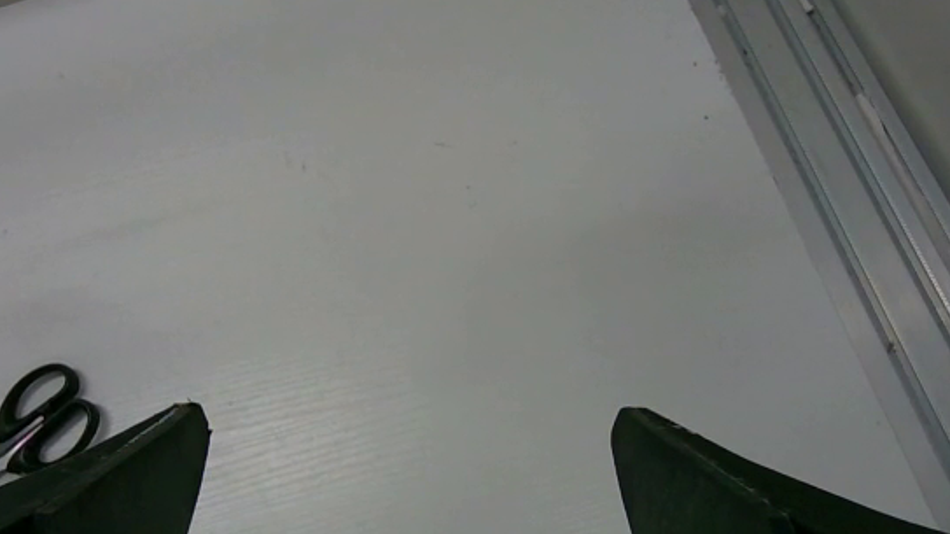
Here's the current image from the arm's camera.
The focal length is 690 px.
<question>Relative to where the hand is now, is the metal rail near (831, 137) left or right?</question>
<answer>right</answer>
<question>Distance from the jaw tips to the metal rail near (831, 137) along the approach axis?</question>
<answer>11 inches</answer>
